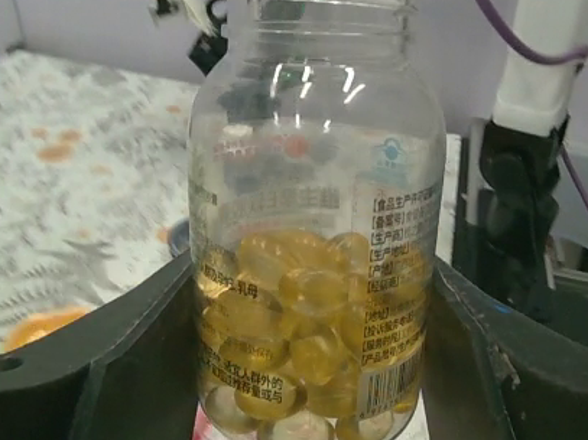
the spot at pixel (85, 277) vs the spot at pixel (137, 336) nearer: spot at pixel (137, 336)
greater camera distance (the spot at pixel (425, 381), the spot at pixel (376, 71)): spot at pixel (425, 381)
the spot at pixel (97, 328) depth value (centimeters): 9
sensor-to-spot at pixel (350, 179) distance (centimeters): 10
